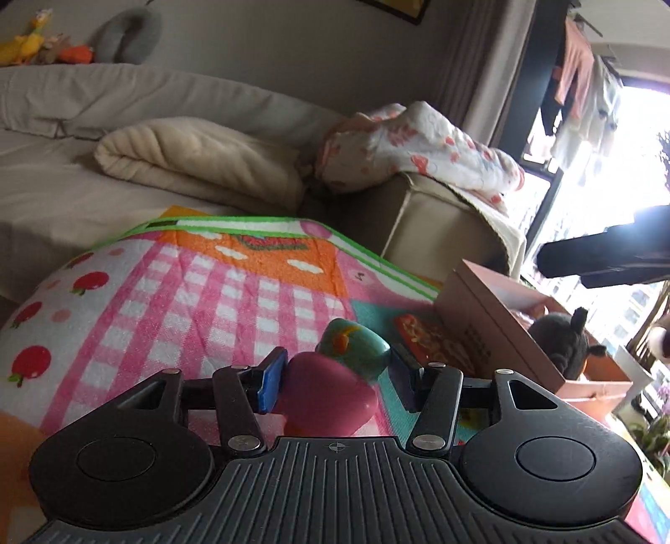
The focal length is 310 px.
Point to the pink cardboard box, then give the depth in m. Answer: x=494, y=331, 0.254 m
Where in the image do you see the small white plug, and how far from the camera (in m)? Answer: I don't see a small white plug.
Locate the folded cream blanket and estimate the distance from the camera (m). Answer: x=197, y=159, 0.507 m
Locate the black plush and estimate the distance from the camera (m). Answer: x=561, y=343, 0.204 m
